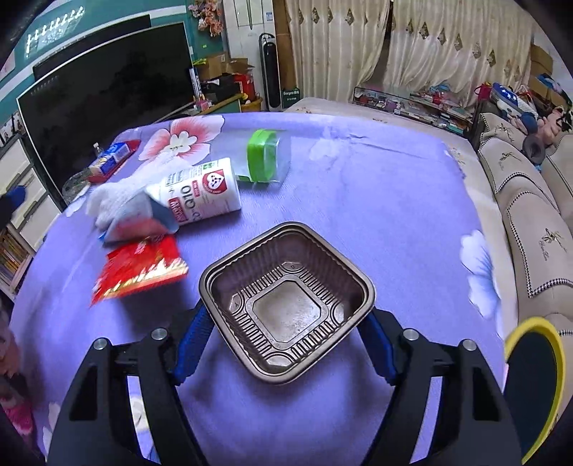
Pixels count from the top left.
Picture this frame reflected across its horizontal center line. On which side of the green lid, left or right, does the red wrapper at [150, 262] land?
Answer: left
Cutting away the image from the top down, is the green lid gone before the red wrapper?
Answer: yes
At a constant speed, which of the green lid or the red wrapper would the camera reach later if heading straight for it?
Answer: the green lid
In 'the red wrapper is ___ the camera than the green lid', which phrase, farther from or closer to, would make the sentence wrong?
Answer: farther from
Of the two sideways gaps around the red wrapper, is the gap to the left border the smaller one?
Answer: yes
